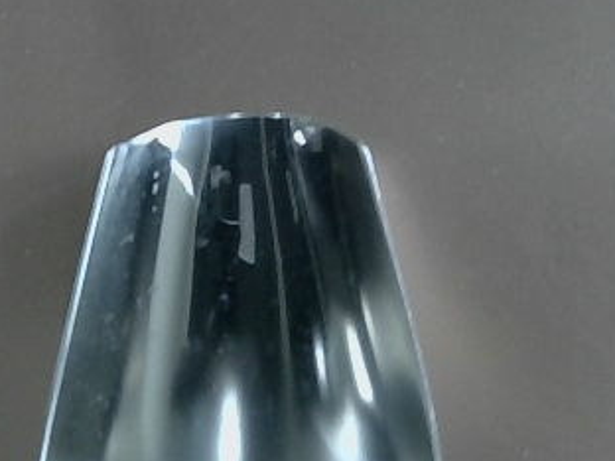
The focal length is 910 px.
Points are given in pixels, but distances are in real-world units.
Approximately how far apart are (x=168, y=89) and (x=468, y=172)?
90 mm

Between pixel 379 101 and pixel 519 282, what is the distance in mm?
65

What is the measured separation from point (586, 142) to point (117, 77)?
136 mm

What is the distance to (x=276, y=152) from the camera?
252mm

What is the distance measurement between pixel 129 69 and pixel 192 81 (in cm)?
1.9

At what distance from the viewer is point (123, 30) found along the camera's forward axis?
0.265m

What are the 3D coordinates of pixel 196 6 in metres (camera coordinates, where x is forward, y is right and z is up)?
(0.264, -0.033, 0.066)

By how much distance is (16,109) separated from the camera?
267 millimetres

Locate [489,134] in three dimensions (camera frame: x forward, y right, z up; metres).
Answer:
(0.260, 0.052, 0.027)

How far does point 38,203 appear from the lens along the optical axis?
266 millimetres

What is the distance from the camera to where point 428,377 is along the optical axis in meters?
0.262

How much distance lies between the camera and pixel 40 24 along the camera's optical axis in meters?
0.266

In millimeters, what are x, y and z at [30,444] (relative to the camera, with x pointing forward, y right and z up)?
(267, -81, -63)

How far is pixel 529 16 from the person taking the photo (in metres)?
0.260

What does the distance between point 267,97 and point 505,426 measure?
11.5cm

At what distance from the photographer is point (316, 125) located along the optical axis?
0.259 metres

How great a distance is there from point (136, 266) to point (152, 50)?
0.212 ft

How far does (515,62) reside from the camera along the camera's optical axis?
0.260 m
